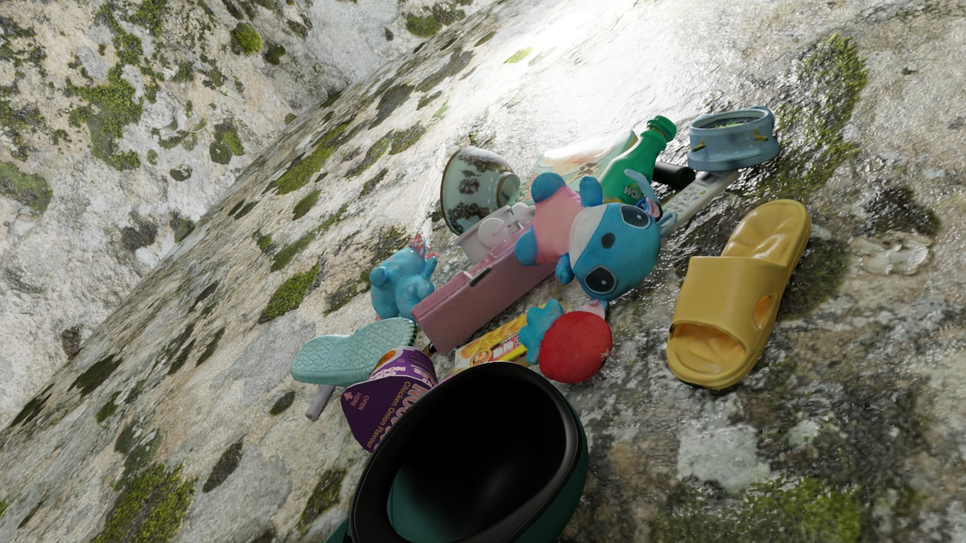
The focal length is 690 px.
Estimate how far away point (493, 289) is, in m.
0.96
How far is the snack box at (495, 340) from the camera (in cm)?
91.6
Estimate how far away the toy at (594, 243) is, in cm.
89.2
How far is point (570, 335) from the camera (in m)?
0.79
